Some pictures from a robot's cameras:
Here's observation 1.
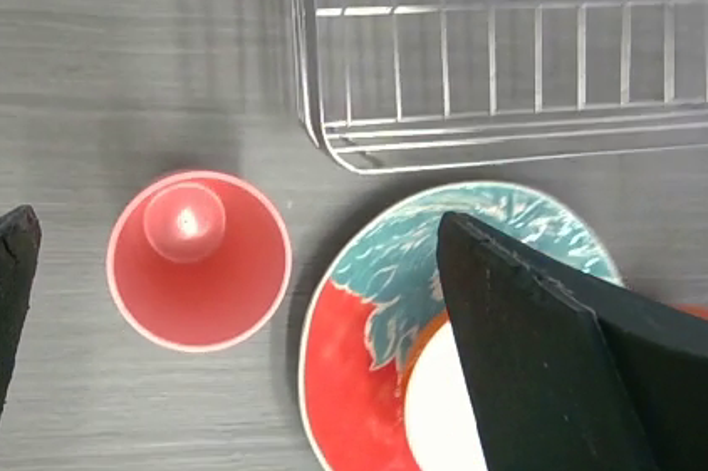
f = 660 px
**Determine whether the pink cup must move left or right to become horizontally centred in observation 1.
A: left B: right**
B: right

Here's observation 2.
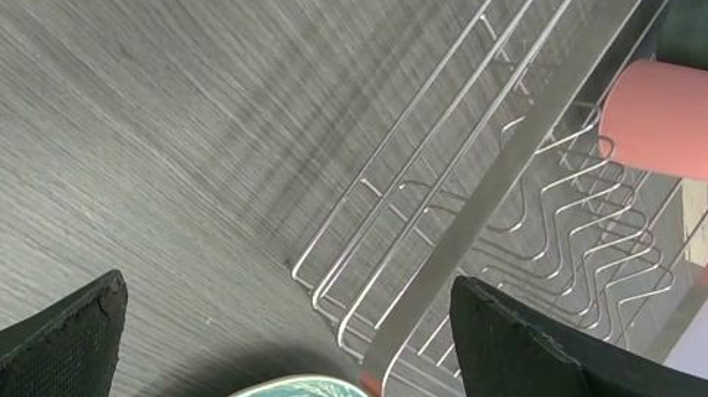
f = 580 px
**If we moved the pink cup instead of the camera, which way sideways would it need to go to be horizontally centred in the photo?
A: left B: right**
A: left

